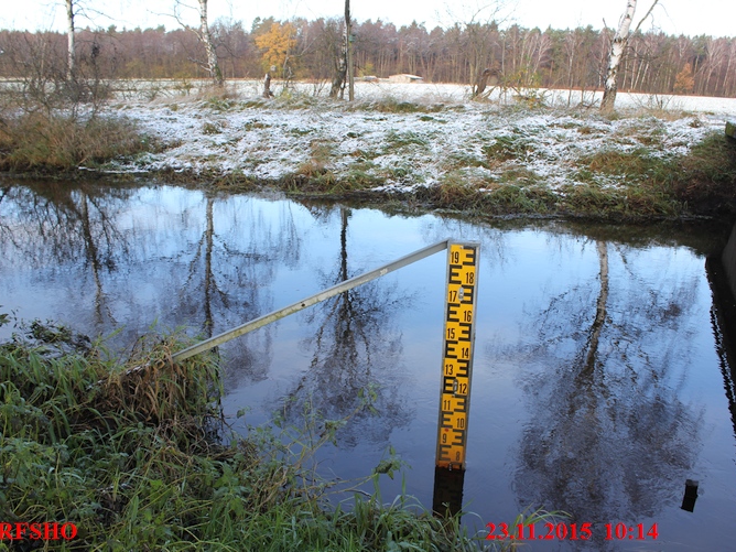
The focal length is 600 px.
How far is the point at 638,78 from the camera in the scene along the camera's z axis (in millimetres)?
36222

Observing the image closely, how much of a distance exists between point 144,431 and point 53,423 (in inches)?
25.2

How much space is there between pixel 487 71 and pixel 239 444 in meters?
20.9

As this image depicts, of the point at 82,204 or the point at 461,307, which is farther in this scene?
the point at 82,204

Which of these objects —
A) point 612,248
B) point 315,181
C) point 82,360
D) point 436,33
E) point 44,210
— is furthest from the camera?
point 436,33

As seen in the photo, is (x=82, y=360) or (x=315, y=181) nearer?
(x=82, y=360)

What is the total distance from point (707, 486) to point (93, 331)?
18.0 feet

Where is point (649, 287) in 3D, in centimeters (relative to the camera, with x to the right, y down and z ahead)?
(376, 15, 795)

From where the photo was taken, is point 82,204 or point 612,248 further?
point 82,204

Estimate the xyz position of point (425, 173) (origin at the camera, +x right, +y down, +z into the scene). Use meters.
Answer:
(1.37, -2.42, 14.09)

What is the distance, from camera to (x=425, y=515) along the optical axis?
348cm

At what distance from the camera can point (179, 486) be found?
11.2 feet

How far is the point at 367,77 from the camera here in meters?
31.6

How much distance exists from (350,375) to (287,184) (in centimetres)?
980

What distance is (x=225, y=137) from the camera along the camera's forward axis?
1770 centimetres

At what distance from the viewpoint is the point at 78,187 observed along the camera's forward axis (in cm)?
1429

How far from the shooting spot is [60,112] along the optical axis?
55.2ft

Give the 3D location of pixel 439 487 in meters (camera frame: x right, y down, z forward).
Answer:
(0.47, 1.39, 3.93)

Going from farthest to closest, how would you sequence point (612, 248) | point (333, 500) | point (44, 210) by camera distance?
1. point (44, 210)
2. point (612, 248)
3. point (333, 500)

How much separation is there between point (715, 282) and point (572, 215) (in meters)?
4.18

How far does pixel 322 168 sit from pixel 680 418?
36.4ft

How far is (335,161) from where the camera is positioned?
15059mm

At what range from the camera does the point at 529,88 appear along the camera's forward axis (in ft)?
65.7
